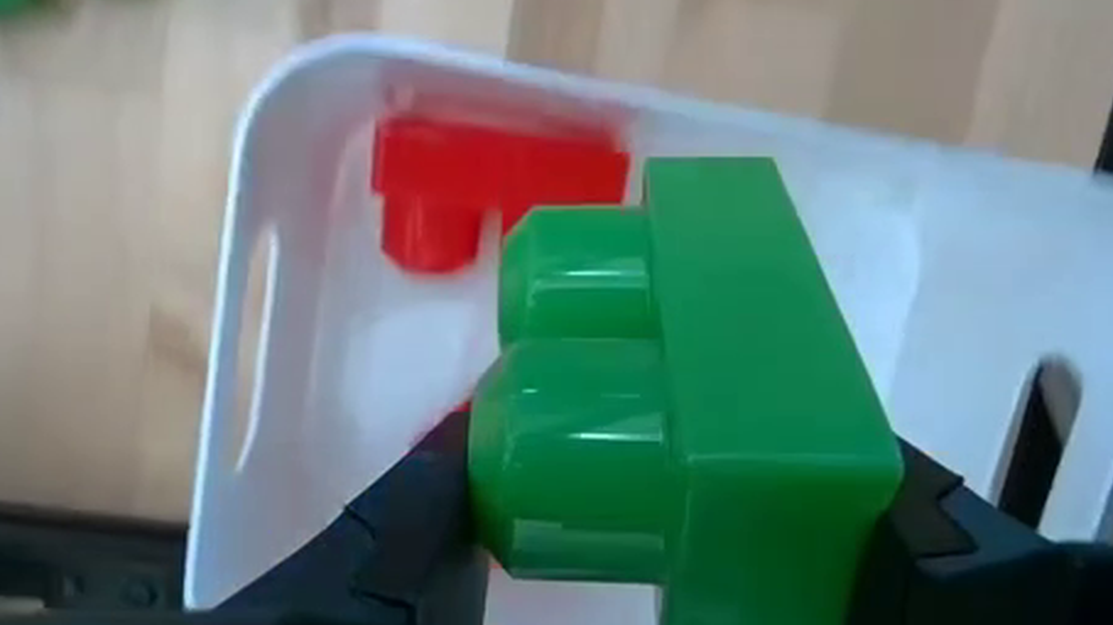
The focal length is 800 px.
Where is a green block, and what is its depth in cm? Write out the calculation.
Position in the image: (685, 452)
Edges: (474, 412), (883, 412)
Size in the image = 883 - 474 = 409 px
Physical size: about 3.9 cm
Depth = focal length * physical size / size in the image = 800 * 3.9 / 409 = 7.6 cm
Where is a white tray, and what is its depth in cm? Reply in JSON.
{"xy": [1001, 258], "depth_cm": 20.8}
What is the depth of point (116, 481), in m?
0.248
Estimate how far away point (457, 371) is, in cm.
24.5
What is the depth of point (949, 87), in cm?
23.8
